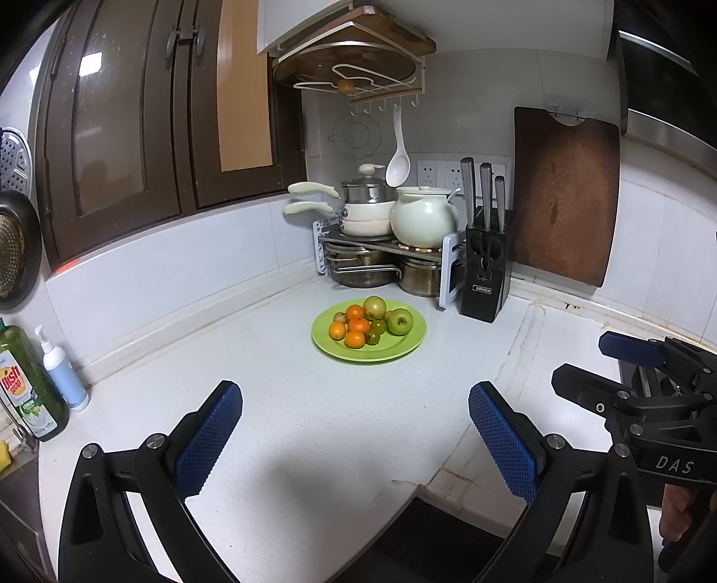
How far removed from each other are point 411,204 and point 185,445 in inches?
22.61

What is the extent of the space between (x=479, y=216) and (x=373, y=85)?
415 millimetres

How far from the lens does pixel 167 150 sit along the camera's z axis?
1.510 feet

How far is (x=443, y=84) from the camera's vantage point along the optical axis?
0.540 m

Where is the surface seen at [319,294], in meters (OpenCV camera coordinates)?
(-0.095, -0.024, 0.715)

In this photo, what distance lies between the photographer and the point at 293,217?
2.387 feet

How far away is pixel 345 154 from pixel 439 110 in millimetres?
303

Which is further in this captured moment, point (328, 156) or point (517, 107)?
point (328, 156)

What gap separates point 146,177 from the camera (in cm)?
44.9

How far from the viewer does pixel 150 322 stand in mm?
496

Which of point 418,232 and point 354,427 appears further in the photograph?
point 418,232

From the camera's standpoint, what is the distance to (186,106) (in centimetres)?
44.4

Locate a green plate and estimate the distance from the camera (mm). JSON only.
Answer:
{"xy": [403, 348], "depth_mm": 467}

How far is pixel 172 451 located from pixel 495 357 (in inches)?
19.53

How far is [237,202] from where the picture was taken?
0.655 meters

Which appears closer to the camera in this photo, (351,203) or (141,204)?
(141,204)

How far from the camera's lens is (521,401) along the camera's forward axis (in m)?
0.347

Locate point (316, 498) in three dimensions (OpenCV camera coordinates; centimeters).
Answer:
(-4.4, 21.6, 25.0)
